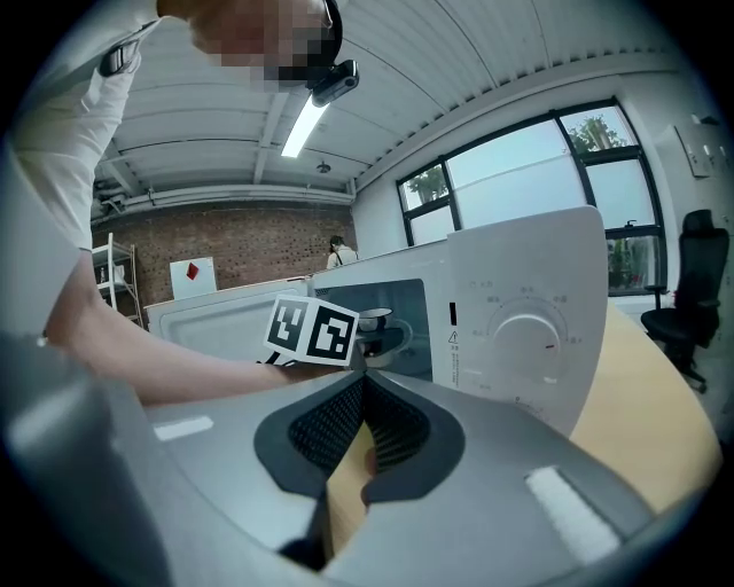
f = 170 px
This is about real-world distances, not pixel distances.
range point [270, 169] to point [500, 193] ... 325 cm
nearer of point [250, 265] and point [312, 234] ... Point [250, 265]
point [244, 222] camera range ... 226 cm
farther one between point [385, 202] and point [270, 169] ... Point [385, 202]
point [500, 193]/point [470, 337] farther from lens ... Point [500, 193]
